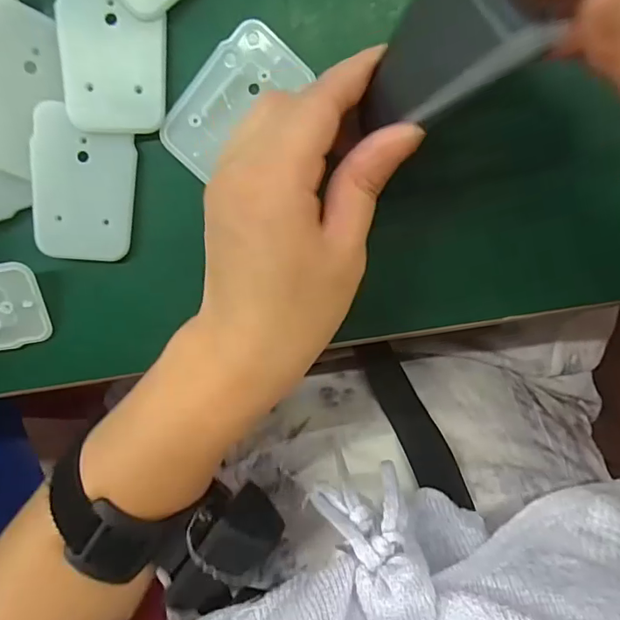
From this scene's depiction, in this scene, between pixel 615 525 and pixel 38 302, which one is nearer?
pixel 38 302

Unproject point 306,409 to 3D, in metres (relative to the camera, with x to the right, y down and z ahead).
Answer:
(-0.003, 0.064, 0.319)

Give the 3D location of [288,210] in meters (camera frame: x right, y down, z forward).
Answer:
(-0.007, -0.033, 0.161)

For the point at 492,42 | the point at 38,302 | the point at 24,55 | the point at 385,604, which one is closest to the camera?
the point at 492,42

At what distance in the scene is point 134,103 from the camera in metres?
0.21

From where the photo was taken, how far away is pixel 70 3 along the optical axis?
199mm

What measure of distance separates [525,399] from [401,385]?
0.295 ft

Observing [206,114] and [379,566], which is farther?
[206,114]

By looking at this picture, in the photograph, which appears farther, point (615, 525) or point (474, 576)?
point (615, 525)

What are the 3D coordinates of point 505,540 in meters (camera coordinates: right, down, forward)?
(0.084, 0.099, 0.216)

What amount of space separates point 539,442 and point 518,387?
0.143 feet

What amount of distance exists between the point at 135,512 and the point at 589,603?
170 millimetres

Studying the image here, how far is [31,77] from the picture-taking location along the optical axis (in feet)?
0.68

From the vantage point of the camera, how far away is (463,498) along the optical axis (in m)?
0.26

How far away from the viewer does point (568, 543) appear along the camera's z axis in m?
0.25

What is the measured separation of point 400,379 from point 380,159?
17.3 cm

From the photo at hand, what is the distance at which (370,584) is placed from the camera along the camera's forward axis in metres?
0.18

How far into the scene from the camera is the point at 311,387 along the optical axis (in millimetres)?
333

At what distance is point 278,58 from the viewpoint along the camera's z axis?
0.22 metres

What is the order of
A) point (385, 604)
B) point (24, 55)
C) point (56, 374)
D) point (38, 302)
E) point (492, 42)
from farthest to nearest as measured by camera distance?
point (56, 374) → point (38, 302) → point (24, 55) → point (385, 604) → point (492, 42)

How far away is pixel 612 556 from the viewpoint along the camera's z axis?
0.828 feet

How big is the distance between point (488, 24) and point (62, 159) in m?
0.18

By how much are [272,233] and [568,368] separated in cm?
30.8
